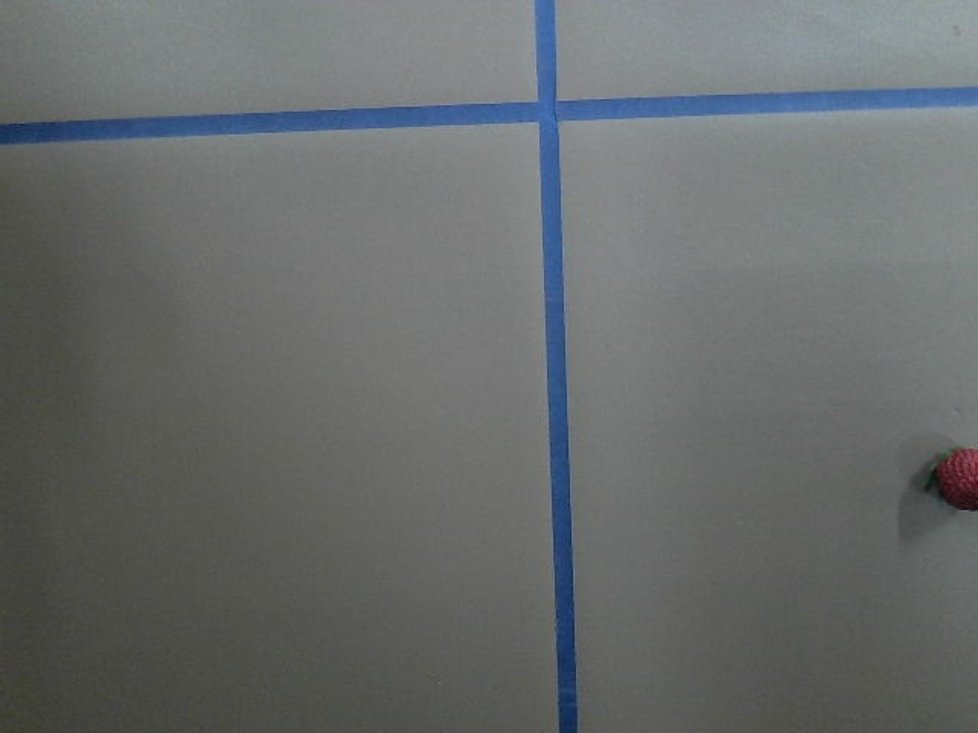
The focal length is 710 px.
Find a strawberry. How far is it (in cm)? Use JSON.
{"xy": [955, 472], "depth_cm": 34.7}
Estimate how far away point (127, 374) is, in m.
0.359
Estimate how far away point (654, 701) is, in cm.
37.5
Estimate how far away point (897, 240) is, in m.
0.358
